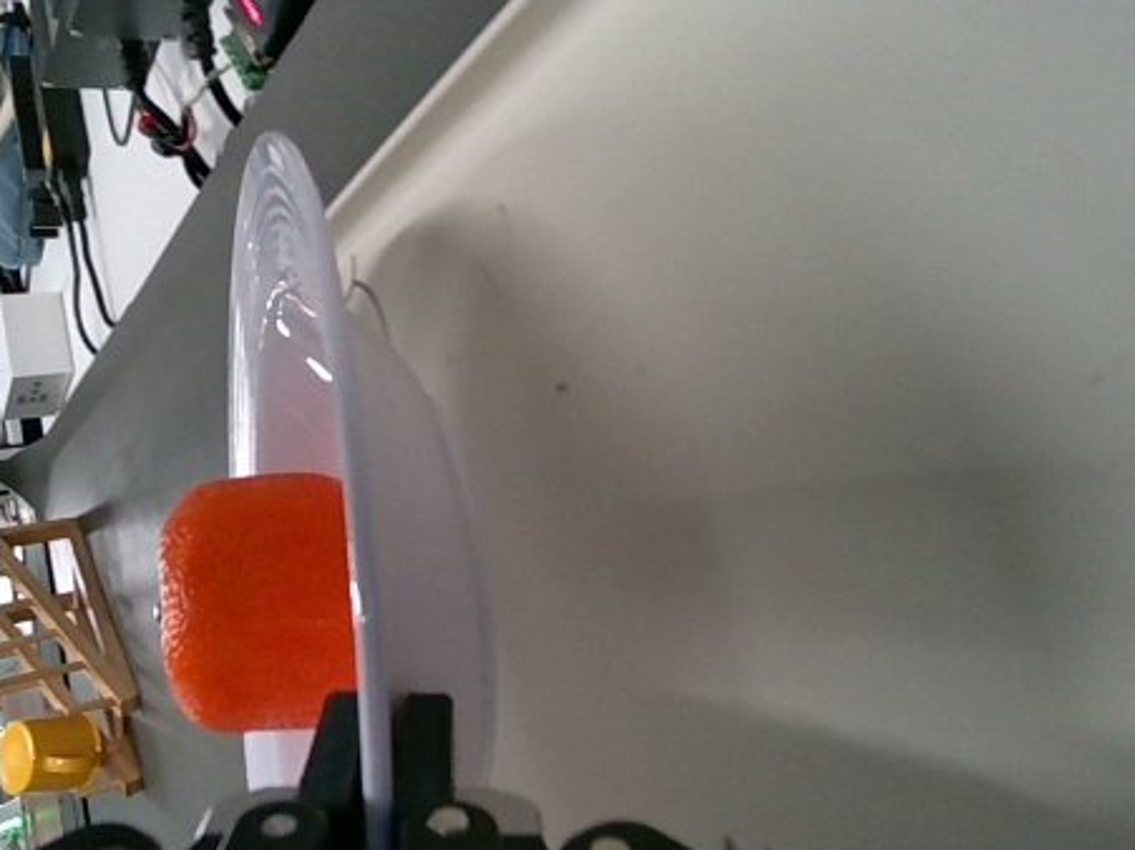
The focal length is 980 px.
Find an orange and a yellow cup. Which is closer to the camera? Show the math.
Orange: pixel (250, 544), depth ≈ 21.4 cm
Yellow cup: pixel (41, 755), depth ≈ 87.9 cm
Compare the depths: 21.4 < 87.9
Closer to the camera: orange
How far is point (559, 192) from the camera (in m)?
0.224
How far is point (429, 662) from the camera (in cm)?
15.7
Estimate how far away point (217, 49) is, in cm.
42.2
